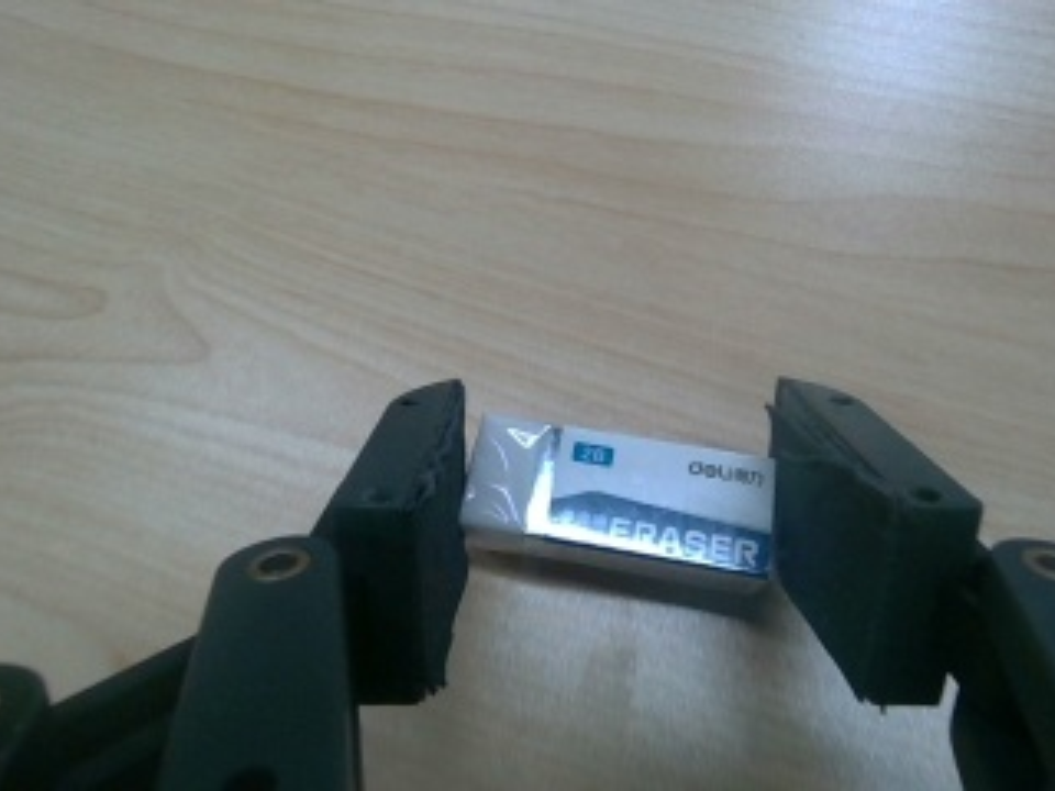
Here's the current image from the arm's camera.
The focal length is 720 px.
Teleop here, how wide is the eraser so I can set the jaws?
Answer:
about 0.016 m
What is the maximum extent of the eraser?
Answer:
about 0.036 m
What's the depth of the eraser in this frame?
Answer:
about 0.084 m
